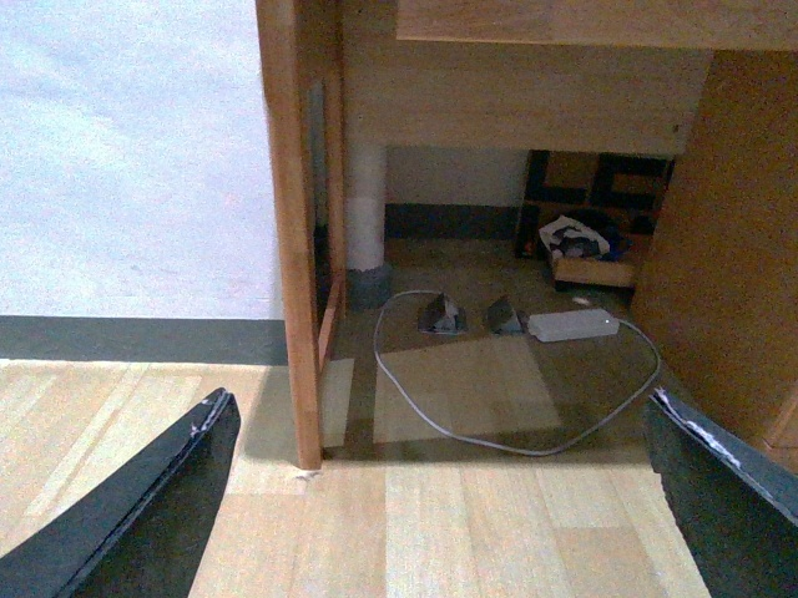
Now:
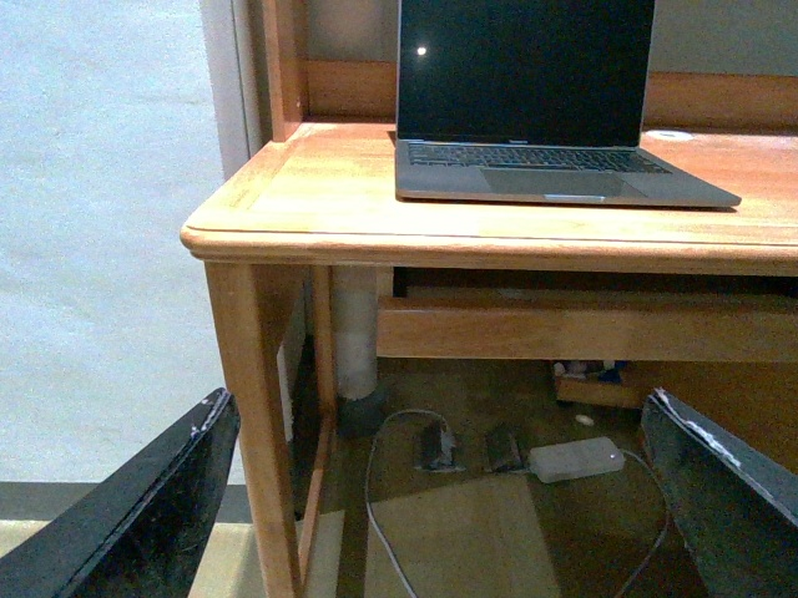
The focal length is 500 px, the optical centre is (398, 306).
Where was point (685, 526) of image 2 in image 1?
on the gripper
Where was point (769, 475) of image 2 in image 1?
on the gripper
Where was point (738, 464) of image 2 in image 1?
on the gripper
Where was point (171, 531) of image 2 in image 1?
on the gripper
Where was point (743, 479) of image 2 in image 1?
on the gripper
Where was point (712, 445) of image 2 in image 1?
on the gripper
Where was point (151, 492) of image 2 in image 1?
on the gripper
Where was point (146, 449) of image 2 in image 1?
on the gripper
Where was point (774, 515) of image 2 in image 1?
on the gripper
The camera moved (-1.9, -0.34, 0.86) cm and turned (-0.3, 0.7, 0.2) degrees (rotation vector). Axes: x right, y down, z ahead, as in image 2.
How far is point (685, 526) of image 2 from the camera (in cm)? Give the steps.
In image 1: it moves with the camera, so can't triangulate
Depth by eye ~ 8.8 cm
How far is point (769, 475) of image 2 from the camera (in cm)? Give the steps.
In image 1: it moves with the camera, so can't triangulate
Depth by eye ~ 7.5 cm
